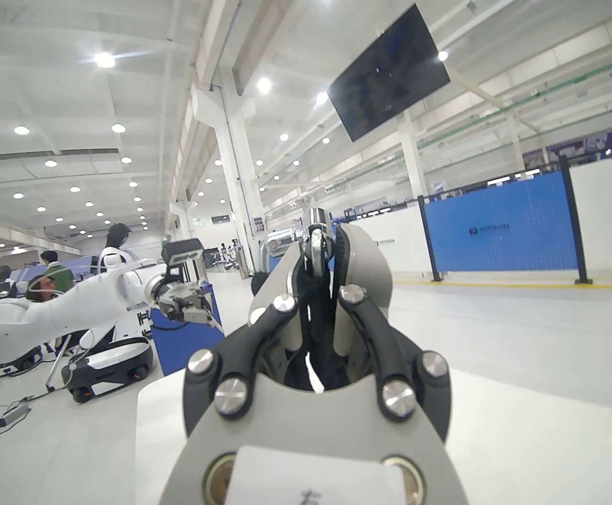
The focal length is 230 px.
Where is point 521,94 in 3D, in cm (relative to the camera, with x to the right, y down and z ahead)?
(351.3, -245.6, 353.1)

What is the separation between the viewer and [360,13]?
2913mm

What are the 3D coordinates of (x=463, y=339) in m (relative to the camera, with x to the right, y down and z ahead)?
(1.139, 0.745, 1.662)

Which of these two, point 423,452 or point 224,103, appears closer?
point 423,452

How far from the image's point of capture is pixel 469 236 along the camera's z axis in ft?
8.98

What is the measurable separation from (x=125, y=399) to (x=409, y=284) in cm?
332.7

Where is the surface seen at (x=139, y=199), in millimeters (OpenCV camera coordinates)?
(-4947, -1188, 6204)

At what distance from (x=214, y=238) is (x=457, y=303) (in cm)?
539.6

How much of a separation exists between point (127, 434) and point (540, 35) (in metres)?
6.50

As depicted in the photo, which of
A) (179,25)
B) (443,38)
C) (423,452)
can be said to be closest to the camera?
(423,452)

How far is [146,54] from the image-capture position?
2945 millimetres

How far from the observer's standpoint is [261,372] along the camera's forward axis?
6.9 cm

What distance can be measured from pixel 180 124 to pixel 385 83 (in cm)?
405.3

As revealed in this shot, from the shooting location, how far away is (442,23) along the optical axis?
3072 mm

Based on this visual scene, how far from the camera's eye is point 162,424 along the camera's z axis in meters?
0.47

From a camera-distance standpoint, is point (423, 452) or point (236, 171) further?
point (236, 171)

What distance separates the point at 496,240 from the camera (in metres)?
2.52

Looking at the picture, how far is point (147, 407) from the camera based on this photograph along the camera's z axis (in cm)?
53.6

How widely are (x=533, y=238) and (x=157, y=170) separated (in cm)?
749.8

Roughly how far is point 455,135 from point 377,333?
5393 millimetres

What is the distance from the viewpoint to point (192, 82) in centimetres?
372.3

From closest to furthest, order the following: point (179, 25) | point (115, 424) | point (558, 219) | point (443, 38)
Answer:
1. point (115, 424)
2. point (558, 219)
3. point (179, 25)
4. point (443, 38)
